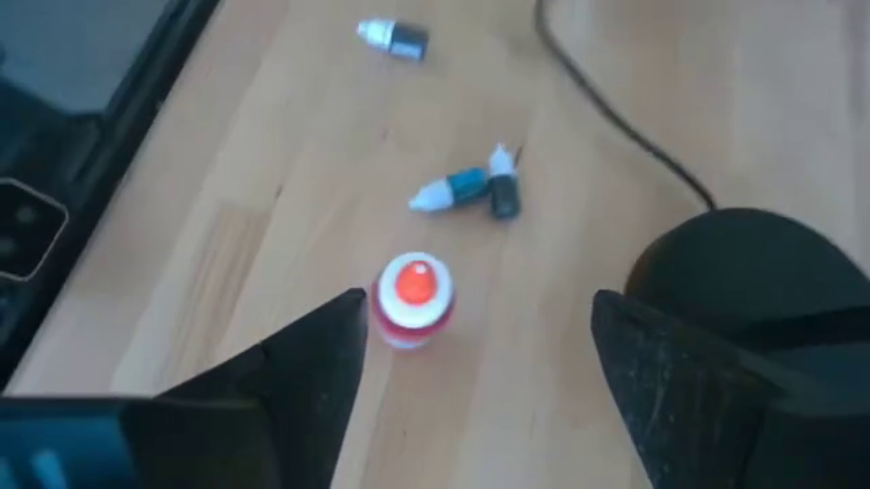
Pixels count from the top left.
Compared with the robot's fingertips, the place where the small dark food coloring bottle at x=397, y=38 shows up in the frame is higher.
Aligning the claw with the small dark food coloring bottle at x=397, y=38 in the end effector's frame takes 1.4 inches to the left and 3.1 inches up.
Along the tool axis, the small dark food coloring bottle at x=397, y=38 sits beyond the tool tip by 9.3 inches.
